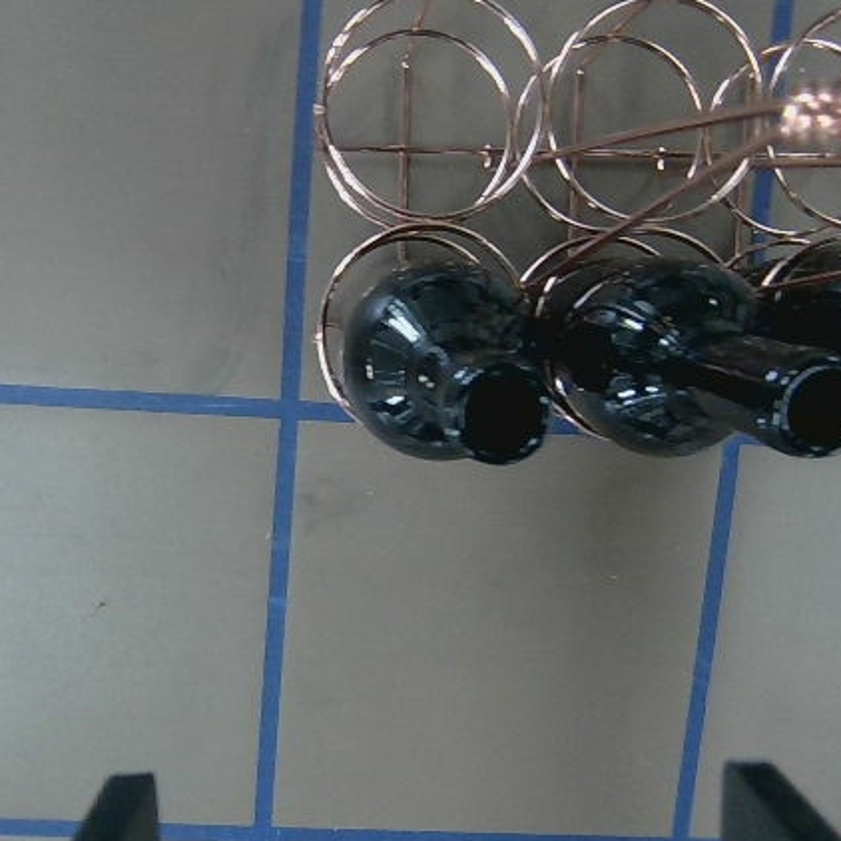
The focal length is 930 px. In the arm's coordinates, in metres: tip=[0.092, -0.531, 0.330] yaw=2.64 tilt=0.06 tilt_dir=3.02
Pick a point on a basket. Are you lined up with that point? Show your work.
Basket: at (441, 88)
Spot straight below the gripper: (354, 500)
Offset right in the image ≈ 0.048 m
Offset up in the image ≈ 0.209 m
Image right, in the arm's axes = (cos(yaw), sin(yaw)) = (cos(2.64), sin(2.64)) = (-0.877, 0.481)
Image up, in the arm's axes = (-sin(yaw), cos(yaw)) = (-0.481, -0.877)
Move = offset right · image right + offset up · image up = 0.048 · (-0.877, 0.481) + 0.209 · (-0.481, -0.877) = (-0.143, -0.160) m
New position = tip + move = (0.092, -0.531) + (-0.143, -0.160) = (-0.051, -0.691) m
Length of the move = √((-0.143)² + (-0.160)²) = 0.215 m
Lined up (within 0.02 m)? 0.215 ≥ 0.02, so no
